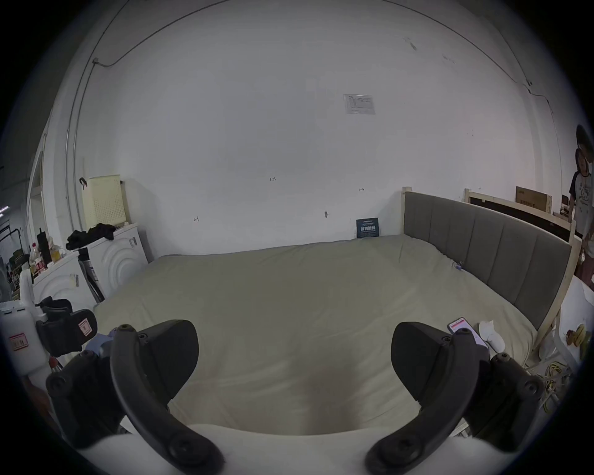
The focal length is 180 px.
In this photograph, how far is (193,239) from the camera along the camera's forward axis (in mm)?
1263

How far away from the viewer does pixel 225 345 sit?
1.436 feet

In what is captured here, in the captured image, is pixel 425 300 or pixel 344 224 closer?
pixel 425 300

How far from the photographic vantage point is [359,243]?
109.4 cm

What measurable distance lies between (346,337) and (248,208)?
3.356 ft

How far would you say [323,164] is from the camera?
3.649 feet

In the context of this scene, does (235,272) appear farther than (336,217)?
No

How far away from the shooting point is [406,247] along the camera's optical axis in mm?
882

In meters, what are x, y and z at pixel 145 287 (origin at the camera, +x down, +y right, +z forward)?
(0.288, -0.885, 0.752)

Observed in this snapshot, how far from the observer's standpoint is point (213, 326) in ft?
1.69

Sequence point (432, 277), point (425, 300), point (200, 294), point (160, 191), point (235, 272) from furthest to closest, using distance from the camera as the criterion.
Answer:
point (160, 191), point (235, 272), point (200, 294), point (432, 277), point (425, 300)

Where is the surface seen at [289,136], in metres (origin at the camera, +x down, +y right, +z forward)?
(-0.681, -0.054, 1.051)

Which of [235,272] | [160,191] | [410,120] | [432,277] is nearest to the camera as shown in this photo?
[432,277]

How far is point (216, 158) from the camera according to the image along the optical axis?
1.08 metres

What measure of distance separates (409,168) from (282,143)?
0.96m

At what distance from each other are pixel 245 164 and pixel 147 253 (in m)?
1.29

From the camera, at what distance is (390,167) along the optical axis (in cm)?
110.6

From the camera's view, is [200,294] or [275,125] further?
[275,125]

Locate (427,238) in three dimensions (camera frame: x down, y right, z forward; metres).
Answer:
(0.002, 0.769, 0.856)

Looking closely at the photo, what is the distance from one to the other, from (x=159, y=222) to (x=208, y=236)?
0.51m

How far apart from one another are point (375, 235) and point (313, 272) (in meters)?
0.70

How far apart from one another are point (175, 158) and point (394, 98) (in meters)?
1.77

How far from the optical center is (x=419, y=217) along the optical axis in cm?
93.5
